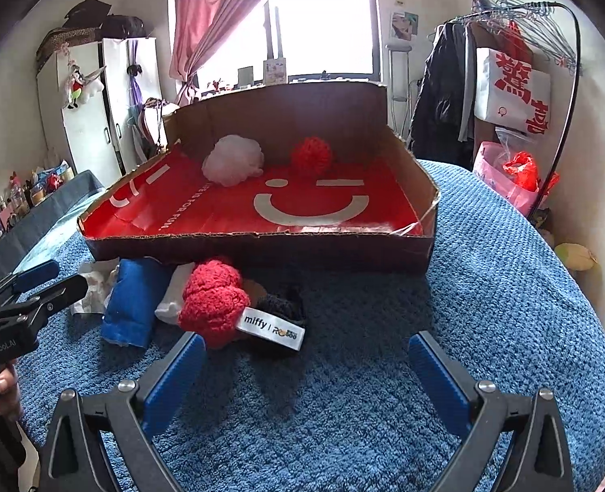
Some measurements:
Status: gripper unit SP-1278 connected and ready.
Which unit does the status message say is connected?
SP-1278
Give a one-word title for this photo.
Sorting
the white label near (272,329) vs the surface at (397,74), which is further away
the surface at (397,74)
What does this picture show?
Black grippers with blue pads are over a textured blue surface that holds an open cardboard box and a row of small soft items, in a room with a window and a clothes rack.
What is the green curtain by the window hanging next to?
The curtain by the window is pink, not green, and it hangs between the window and the white cabinet.
